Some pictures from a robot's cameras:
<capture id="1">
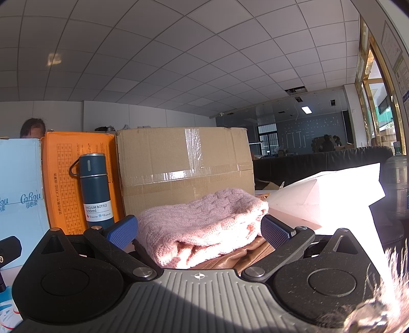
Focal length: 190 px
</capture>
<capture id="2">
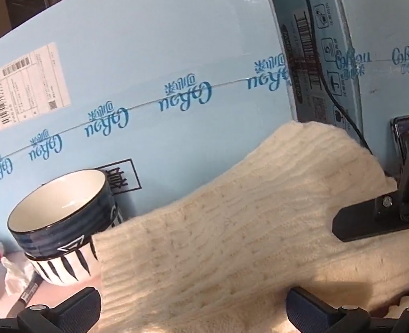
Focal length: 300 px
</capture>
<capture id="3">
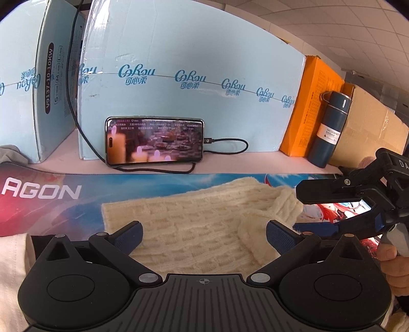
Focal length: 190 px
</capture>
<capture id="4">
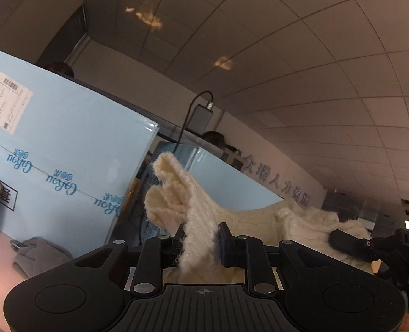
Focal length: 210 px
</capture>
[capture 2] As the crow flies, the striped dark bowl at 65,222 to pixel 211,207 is 0.4 ft.
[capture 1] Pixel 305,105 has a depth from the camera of 16.2 ft.
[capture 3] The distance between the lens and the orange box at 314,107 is 1.4 ft.
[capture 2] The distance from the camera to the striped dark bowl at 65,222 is 0.7 ft.
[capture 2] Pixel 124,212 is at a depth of 1.1 ft.
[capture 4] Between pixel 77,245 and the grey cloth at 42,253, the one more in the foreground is the grey cloth at 42,253.
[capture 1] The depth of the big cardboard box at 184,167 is 1.6 ft.
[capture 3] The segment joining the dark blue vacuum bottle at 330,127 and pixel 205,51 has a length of 1.2 ft.
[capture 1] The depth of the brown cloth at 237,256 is 0.8 ft.
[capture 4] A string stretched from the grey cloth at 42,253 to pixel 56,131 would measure 0.6 ft.
